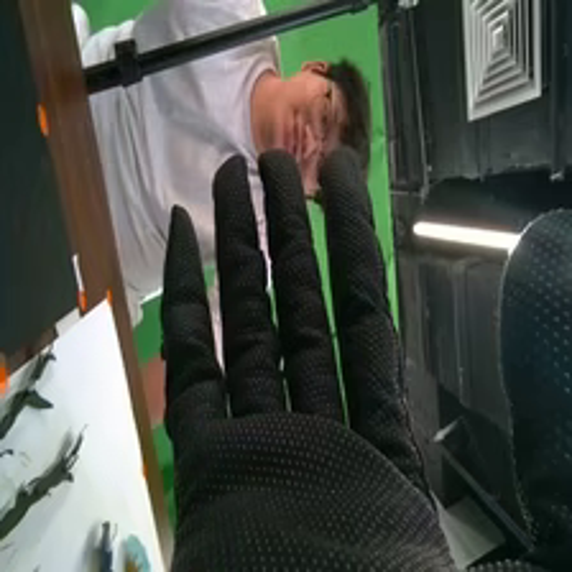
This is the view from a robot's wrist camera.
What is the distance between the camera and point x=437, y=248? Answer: I'd estimate 229.5 cm.
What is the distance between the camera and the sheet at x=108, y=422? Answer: I'd estimate 34.3 cm.
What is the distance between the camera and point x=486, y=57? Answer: I'd estimate 164.3 cm.
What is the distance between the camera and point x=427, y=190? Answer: I'd estimate 231.3 cm.
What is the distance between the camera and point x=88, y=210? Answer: I'd estimate 36.5 cm.
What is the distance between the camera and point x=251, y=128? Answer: I'd estimate 66.1 cm.
